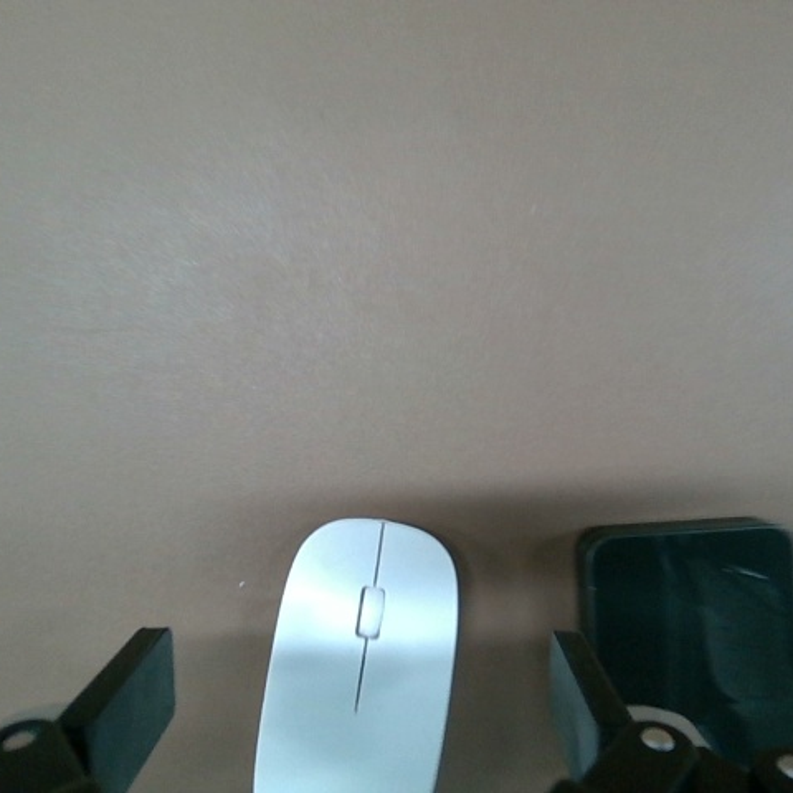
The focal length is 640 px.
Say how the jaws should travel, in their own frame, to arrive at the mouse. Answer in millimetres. left by 3, down by 25 and forward by 30
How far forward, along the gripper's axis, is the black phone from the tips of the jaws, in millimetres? 43
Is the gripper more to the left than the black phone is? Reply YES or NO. YES
